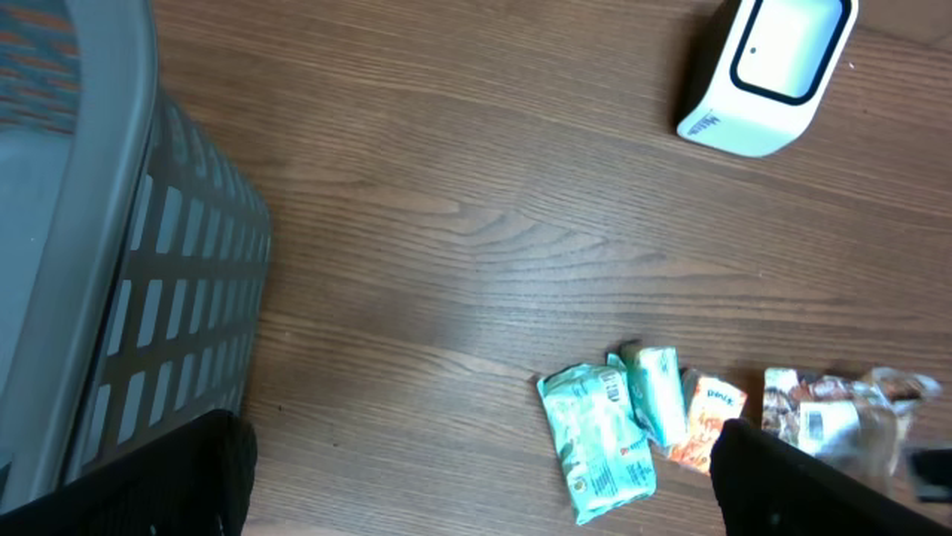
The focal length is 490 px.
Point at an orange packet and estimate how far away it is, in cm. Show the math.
Pixel: (716, 399)
Edges: (685, 464), (717, 379)
Size in the image = sqrt((717 - 685)^2 + (464 - 379)^2) = 91 px
True size: about 7.4 cm
Distance = focal length * true size / size in the image = 490 * 7.4 / 91 = 39.8 cm
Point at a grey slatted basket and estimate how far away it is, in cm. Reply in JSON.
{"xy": [153, 328], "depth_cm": 18.5}
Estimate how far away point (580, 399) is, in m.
0.386
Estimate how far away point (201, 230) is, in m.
0.221
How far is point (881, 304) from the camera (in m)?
0.447
